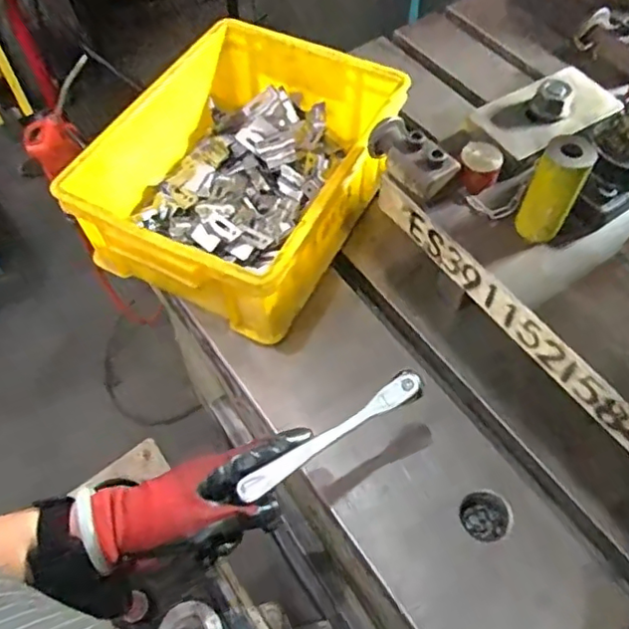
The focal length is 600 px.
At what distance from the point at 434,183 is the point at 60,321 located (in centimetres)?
157.0

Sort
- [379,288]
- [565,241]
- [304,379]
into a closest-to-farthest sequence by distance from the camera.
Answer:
[565,241] → [304,379] → [379,288]

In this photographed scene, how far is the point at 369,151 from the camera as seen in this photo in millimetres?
611

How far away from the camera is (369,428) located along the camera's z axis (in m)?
0.595

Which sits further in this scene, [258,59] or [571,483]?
[258,59]

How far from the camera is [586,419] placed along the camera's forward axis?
581 mm

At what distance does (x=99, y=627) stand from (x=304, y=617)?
1061 mm

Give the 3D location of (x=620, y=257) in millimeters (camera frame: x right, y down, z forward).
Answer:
(280, -52, 546)

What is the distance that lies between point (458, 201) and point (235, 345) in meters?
0.274

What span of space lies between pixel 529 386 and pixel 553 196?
0.203m

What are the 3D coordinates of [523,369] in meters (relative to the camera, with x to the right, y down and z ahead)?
(0.216, 0.057, 0.619)

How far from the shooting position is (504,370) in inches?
24.71

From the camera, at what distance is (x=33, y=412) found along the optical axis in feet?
6.019

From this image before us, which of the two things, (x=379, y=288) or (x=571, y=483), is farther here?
(x=379, y=288)

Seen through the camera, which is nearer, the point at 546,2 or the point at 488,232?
the point at 488,232

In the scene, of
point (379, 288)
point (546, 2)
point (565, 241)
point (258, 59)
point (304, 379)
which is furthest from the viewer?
point (546, 2)

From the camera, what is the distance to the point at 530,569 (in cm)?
54.1

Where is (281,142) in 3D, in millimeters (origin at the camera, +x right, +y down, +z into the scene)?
(-41, -212, 739)

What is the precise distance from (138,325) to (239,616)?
1295mm

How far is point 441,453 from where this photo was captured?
576 mm

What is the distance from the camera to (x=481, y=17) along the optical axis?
979 mm

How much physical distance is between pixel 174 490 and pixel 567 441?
1.242 ft

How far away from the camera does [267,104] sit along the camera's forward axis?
31.21 inches
